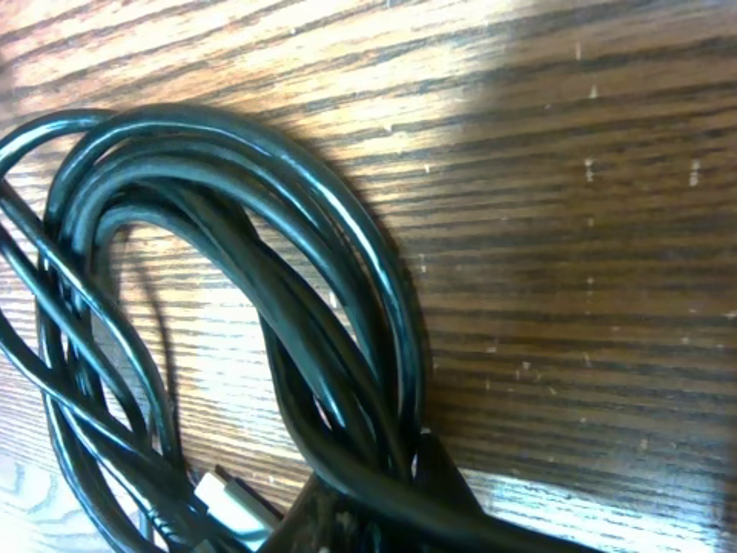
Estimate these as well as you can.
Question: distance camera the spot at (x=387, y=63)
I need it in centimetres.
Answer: 7.7 cm

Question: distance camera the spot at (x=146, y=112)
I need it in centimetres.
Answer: 9.7 cm

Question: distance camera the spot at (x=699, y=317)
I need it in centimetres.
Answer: 6.5 cm

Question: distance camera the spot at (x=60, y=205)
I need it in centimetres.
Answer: 12.0 cm

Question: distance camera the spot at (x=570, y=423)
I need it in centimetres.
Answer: 8.1 cm

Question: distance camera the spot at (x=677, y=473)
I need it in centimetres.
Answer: 7.5 cm

